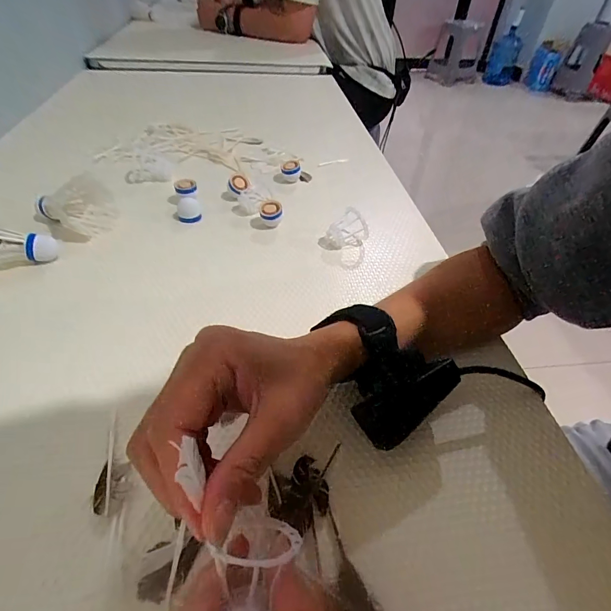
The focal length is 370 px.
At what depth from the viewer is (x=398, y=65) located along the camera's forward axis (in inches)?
56.38

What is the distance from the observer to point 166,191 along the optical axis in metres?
0.48

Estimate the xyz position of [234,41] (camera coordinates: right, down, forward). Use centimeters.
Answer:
(-22.0, -82.1, 114.0)

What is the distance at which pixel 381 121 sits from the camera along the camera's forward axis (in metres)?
1.44

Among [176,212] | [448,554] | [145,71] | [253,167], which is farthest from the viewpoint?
[145,71]

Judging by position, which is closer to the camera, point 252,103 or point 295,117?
point 252,103

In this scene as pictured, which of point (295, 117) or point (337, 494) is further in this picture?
point (295, 117)

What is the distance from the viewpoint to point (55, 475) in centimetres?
22.6

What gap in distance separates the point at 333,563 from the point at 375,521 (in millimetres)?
34

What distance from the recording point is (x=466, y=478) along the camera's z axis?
236 mm

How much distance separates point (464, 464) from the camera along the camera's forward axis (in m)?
0.24

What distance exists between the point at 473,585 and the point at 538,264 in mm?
207

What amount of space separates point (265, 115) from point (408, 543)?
3.975ft

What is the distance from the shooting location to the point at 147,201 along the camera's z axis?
0.46 metres

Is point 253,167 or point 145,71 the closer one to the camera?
point 253,167

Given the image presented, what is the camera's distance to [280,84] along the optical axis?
3.319 feet

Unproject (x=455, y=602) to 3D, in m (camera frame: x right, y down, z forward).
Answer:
(0.077, 0.153, 0.188)

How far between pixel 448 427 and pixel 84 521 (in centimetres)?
23.7

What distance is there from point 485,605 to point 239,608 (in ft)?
0.42

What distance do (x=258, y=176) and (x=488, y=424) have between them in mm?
421

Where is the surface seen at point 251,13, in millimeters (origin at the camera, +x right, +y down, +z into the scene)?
(-164, -881, 1103)

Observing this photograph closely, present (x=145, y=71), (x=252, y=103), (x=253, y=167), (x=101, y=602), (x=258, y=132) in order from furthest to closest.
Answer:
(x=258, y=132)
(x=252, y=103)
(x=145, y=71)
(x=253, y=167)
(x=101, y=602)

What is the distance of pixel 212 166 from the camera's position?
547 mm
